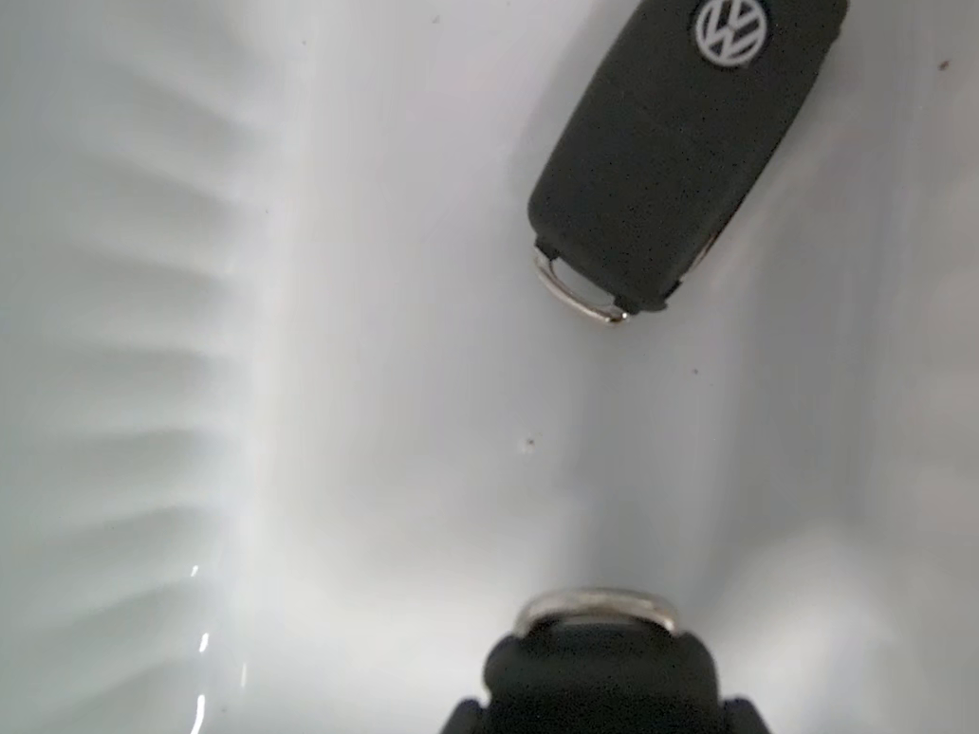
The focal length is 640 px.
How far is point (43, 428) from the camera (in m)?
0.106
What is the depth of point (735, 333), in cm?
12.9
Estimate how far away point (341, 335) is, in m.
0.140
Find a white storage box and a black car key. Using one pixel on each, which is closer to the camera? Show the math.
White storage box: pixel (193, 431), depth ~ 13.6 cm
Black car key: pixel (693, 96), depth ~ 11.4 cm
Comparison: 11.4 < 13.6
Closer to the camera: black car key
